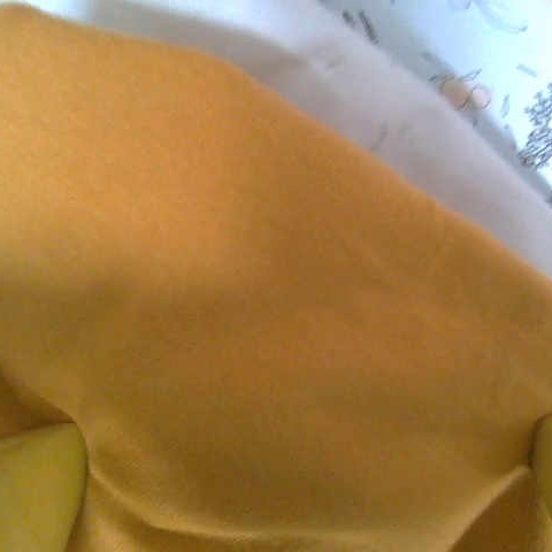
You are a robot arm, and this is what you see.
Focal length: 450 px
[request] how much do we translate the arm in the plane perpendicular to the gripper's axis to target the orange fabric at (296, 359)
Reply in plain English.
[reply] The planar move that aligns the end effector with the orange fabric is 0.003 m to the left and 0.013 m up.
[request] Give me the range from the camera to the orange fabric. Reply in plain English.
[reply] The range from the camera to the orange fabric is 0.097 m.
